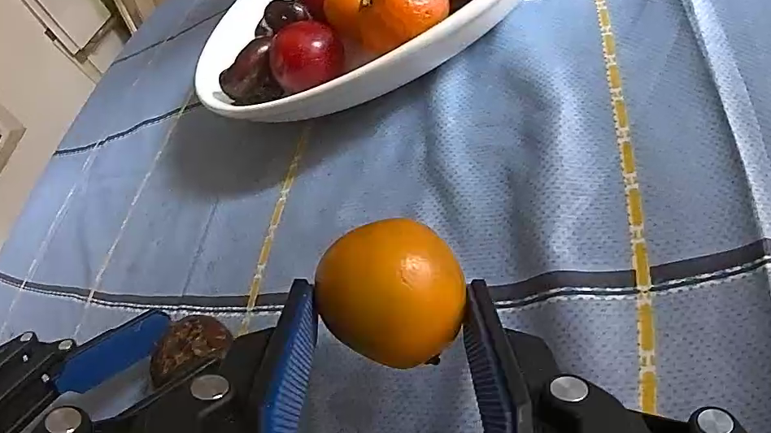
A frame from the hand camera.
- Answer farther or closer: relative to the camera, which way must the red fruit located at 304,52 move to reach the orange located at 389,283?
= closer
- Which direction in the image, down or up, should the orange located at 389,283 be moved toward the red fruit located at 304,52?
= up
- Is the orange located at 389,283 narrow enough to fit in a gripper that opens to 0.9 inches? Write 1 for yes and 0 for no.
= 0
